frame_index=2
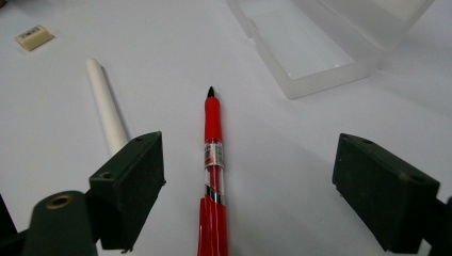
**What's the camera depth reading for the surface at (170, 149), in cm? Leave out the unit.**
16.3

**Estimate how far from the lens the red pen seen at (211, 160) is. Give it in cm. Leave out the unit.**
14.2

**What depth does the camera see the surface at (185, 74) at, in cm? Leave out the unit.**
21.0

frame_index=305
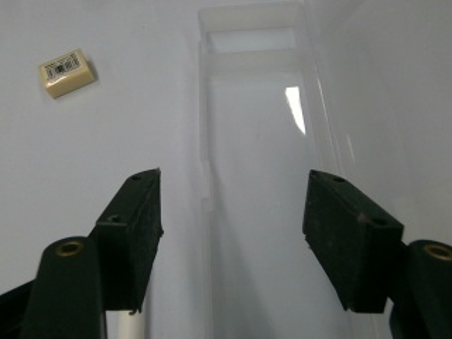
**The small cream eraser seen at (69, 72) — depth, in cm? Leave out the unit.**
20.0

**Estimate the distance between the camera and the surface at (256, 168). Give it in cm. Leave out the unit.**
18.5

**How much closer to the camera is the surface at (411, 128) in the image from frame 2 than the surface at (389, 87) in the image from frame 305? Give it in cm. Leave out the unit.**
6.1

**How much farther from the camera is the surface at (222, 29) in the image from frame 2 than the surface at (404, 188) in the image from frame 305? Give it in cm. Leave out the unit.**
7.0

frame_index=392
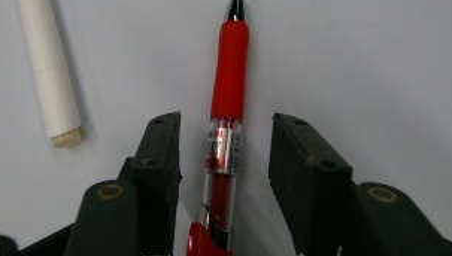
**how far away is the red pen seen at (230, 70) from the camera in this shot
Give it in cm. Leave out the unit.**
12.1

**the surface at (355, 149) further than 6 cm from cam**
yes

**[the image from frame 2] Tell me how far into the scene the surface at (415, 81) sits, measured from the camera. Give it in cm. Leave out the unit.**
16.9

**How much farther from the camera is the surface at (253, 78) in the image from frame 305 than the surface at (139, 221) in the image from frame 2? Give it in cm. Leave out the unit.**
13.8

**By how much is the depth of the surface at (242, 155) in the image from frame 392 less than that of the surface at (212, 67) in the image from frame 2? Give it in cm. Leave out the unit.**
9.0

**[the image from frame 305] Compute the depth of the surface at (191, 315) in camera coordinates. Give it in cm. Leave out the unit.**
15.3

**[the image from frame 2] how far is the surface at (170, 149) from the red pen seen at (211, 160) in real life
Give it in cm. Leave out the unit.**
3.7

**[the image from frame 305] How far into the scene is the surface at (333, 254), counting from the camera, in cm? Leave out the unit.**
8.5

